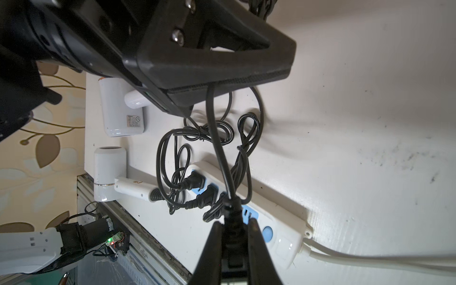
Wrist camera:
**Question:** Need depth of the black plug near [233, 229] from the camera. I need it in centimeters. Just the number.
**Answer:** 8.9

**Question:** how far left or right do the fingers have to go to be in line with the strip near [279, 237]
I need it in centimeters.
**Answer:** 5.5 right

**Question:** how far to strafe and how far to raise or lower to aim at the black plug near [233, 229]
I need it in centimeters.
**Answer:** 0.0 right, then 0.7 up

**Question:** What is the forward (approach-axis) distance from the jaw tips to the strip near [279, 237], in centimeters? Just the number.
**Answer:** 5.8

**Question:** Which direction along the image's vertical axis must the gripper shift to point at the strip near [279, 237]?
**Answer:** down

